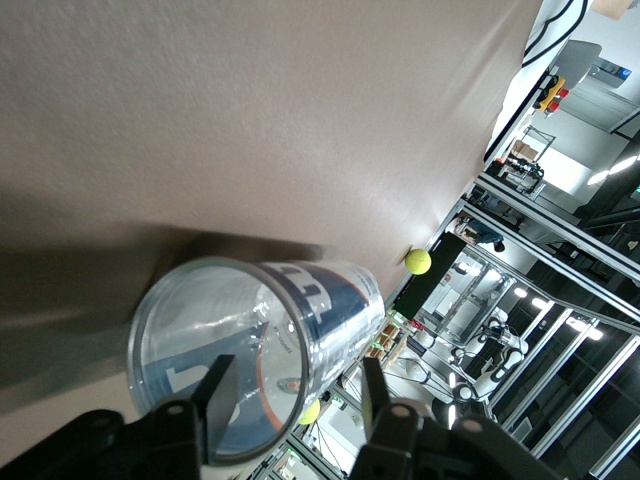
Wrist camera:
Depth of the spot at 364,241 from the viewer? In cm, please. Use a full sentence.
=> The spot at 364,241 sits 44.7 centimetres from the camera.
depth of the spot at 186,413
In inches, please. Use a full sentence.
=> Looking through the camera, the spot at 186,413 is about 4.5 inches away.
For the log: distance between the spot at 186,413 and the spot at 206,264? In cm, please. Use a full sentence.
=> The Euclidean distance from the spot at 186,413 to the spot at 206,264 measures 5.5 centimetres.
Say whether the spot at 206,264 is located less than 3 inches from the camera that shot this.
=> No.
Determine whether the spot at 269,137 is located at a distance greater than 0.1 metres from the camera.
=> Yes.
